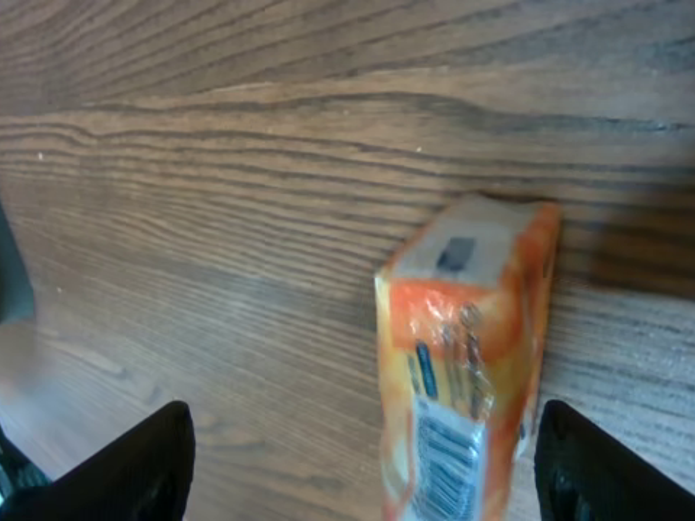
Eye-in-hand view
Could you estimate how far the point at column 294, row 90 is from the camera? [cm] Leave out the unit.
14.6
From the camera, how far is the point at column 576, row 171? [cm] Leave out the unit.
10.5
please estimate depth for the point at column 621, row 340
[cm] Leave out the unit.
11.1
